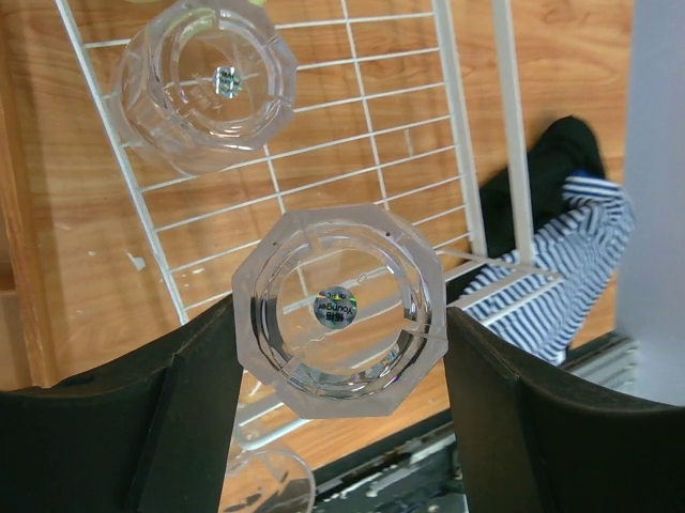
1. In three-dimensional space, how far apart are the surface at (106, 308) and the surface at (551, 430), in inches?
11.6 in
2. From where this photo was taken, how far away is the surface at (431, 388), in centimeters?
45.7 cm
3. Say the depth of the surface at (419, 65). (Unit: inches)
15.1 in
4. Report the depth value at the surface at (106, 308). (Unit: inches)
11.2 in
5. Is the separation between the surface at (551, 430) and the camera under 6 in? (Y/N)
Y
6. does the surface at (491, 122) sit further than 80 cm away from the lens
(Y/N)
N
